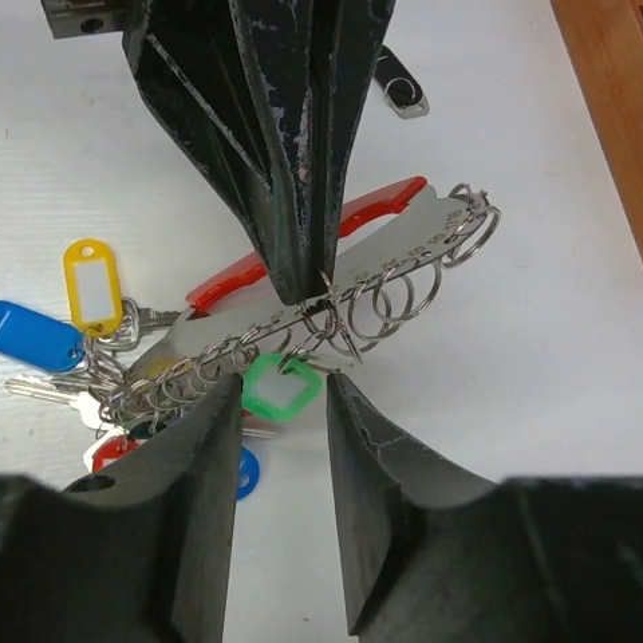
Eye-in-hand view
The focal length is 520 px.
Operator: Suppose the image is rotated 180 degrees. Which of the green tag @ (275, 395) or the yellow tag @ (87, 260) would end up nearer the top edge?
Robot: The green tag.
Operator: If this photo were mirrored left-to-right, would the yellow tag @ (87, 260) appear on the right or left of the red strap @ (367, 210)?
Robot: Right.
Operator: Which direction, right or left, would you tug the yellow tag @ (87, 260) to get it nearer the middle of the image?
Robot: Right.
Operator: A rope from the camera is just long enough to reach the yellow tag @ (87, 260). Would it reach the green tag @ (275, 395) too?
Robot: Yes.
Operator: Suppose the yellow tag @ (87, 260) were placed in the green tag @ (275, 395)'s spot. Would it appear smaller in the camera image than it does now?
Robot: No.
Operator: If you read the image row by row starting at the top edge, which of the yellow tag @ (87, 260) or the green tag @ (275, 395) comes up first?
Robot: The yellow tag.
